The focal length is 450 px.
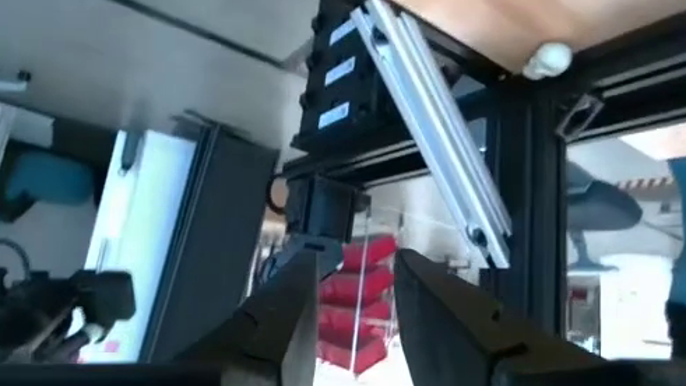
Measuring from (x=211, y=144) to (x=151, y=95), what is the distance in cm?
63.8

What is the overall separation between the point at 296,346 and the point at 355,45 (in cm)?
36.4

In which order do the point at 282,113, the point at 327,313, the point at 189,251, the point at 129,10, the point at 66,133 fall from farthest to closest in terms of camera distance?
the point at 327,313 > the point at 66,133 > the point at 189,251 > the point at 282,113 > the point at 129,10

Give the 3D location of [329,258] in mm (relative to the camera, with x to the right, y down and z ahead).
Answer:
(-15, 66, 460)

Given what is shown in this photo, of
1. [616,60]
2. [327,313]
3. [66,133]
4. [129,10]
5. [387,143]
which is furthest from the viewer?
[327,313]

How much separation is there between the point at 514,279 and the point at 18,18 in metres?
2.174

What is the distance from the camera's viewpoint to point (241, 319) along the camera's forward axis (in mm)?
69

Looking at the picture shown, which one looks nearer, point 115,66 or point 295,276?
point 295,276

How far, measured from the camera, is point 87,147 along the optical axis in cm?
314.0

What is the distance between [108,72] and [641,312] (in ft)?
12.831

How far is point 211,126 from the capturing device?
9.202 feet

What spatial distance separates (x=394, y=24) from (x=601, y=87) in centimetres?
11.4

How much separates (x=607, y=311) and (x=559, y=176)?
4102 millimetres

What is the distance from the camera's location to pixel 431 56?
9.13 inches

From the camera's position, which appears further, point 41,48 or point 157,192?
point 157,192

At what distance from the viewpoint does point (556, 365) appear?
0.188ft

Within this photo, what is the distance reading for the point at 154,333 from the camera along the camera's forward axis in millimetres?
2651

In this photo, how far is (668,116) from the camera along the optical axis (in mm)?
250

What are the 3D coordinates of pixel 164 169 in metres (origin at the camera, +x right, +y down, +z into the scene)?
(-1.213, -0.156, 2.998)

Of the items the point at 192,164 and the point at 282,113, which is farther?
the point at 192,164

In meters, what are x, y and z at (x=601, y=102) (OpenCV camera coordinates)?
(0.135, -0.047, 0.243)

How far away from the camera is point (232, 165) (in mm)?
3021

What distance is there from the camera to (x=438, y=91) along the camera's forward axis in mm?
234
